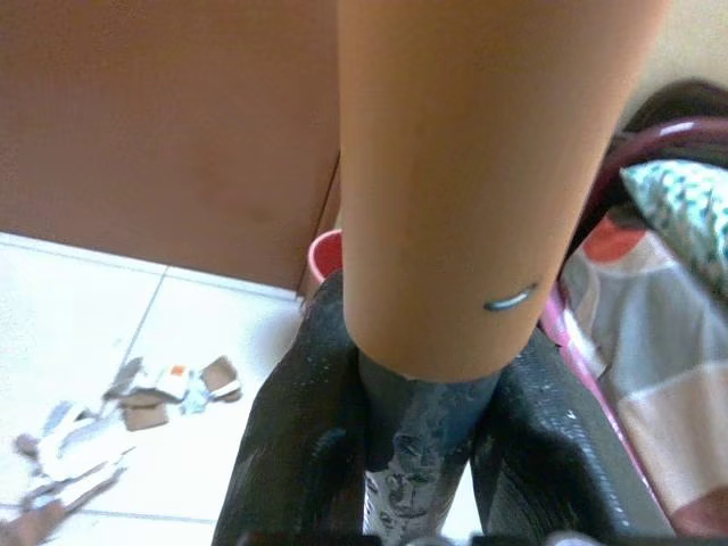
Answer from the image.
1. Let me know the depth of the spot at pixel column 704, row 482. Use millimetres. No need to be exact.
618
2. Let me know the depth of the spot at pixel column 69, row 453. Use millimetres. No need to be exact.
760
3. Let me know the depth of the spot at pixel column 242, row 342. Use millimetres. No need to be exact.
1045
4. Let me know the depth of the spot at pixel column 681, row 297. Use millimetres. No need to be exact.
726
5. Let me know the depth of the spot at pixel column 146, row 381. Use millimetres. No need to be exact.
890
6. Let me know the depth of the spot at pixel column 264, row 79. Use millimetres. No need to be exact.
884
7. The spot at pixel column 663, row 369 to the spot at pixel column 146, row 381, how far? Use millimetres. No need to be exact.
913
